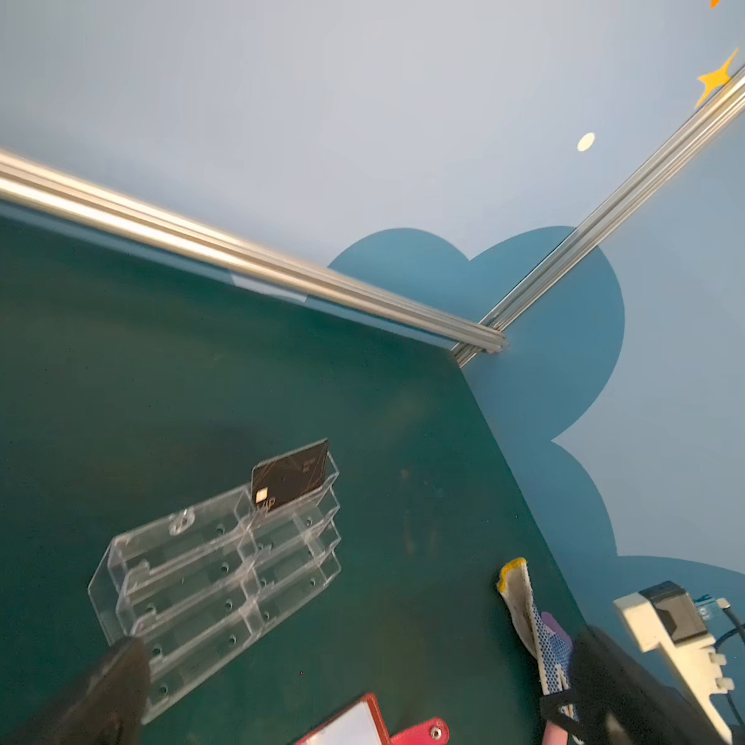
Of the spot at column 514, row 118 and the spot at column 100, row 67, the spot at column 514, row 118 is higher.
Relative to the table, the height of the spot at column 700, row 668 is twenty-five centimetres.
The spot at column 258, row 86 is twenty-two centimetres above the table.
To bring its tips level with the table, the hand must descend thirty centimetres.
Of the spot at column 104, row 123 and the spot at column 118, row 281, the spot at column 104, row 123 is higher.
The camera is thirty-eight centimetres above the table.
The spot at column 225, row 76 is twenty-one centimetres above the table.
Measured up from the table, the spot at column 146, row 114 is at fourteen centimetres.
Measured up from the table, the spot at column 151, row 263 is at zero centimetres.
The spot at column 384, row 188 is nineteen centimetres above the table.
